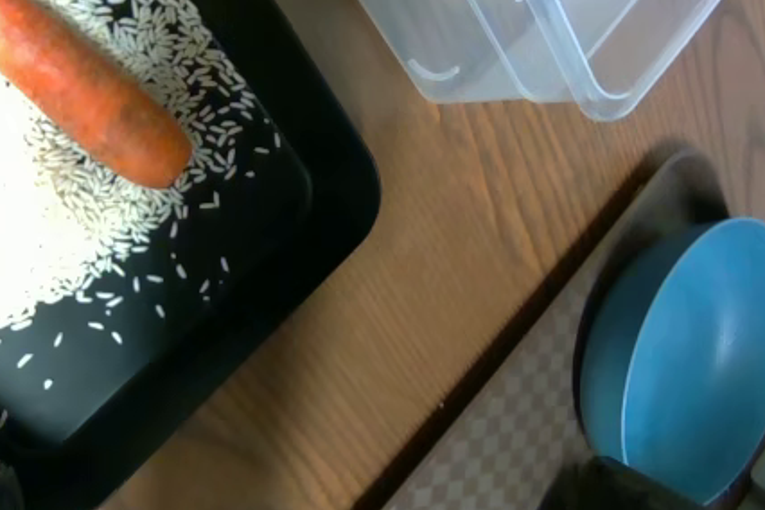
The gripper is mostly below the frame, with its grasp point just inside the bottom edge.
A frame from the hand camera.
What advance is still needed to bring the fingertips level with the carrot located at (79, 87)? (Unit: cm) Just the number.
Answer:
12.6
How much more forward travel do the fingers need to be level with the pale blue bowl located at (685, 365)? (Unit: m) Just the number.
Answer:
0.290
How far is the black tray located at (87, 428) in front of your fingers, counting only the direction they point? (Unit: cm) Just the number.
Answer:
11.4
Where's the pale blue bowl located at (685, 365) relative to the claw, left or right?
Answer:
right
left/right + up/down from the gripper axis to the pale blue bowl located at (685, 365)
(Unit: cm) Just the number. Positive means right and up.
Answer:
28.9, -17.1
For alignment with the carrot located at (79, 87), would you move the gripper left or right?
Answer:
left
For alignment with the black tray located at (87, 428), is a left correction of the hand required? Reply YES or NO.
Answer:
YES
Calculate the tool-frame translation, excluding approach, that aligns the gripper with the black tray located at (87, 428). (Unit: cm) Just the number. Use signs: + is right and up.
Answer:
-8.4, -8.2
